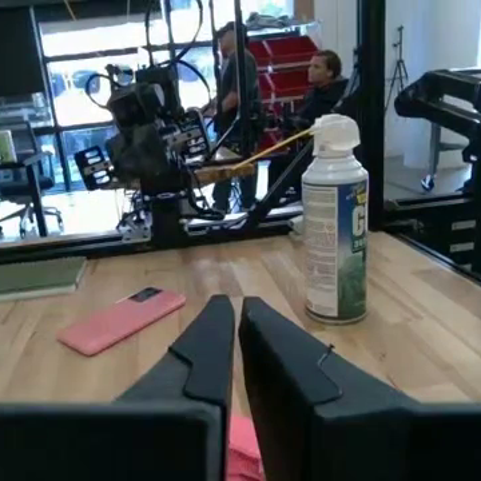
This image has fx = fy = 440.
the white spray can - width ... 6 centimeters.
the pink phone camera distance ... 52 centimeters.
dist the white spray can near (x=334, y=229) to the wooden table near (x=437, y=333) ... 14 centimeters.
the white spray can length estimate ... 21 centimeters.
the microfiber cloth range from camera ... 27 centimeters.
